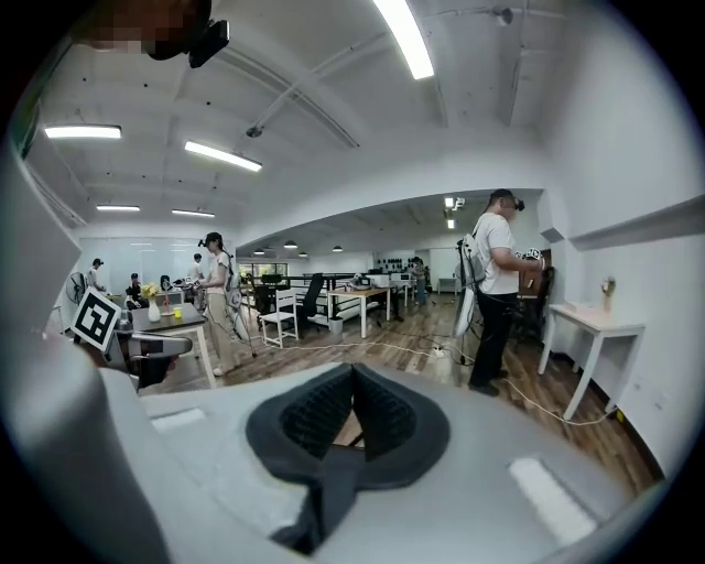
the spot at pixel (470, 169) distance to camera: 1.75 metres
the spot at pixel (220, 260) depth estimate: 1.53 metres
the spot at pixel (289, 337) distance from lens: 2.69 metres
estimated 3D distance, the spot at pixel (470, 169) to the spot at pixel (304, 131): 2.78 metres
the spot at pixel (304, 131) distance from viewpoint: 2.27 metres
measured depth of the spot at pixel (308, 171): 3.27 metres
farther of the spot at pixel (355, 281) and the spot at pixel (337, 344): the spot at pixel (355, 281)
